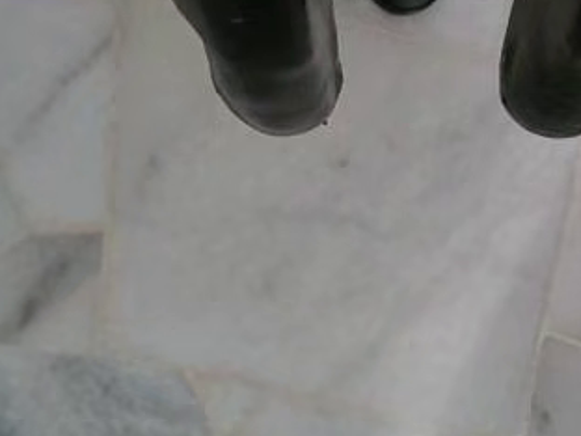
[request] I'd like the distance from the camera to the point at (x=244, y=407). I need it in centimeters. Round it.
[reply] ~66 centimetres
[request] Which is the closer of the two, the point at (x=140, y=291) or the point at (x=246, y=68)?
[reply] the point at (x=246, y=68)
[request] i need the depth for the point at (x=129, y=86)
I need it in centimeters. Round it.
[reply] ~62 centimetres
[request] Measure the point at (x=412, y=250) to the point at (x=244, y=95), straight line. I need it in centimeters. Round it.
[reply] ~55 centimetres
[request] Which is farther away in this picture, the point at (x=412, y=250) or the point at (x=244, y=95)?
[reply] the point at (x=412, y=250)
